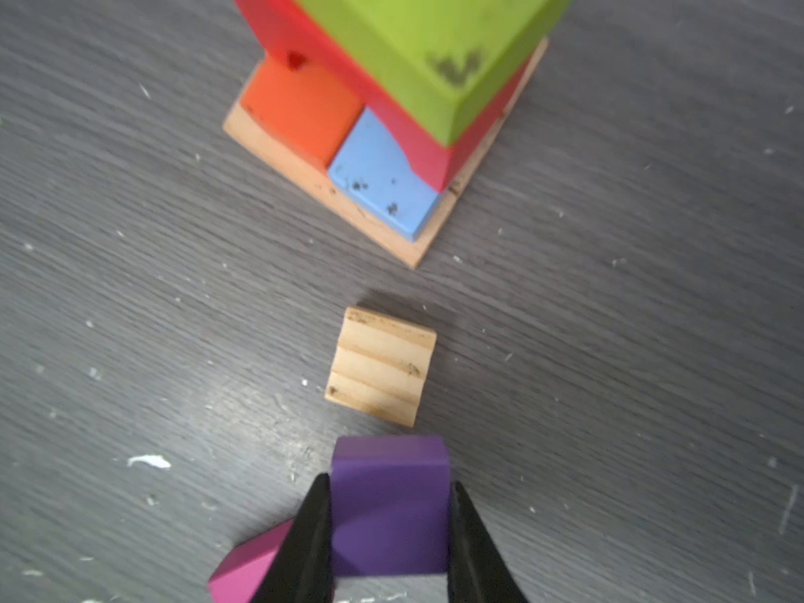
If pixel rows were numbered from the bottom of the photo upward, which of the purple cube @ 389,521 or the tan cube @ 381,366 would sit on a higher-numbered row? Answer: The tan cube.
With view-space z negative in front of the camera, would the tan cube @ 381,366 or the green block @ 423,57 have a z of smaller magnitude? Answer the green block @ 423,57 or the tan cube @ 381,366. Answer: The green block.
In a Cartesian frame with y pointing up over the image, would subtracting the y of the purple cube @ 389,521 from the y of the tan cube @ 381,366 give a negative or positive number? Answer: Positive.
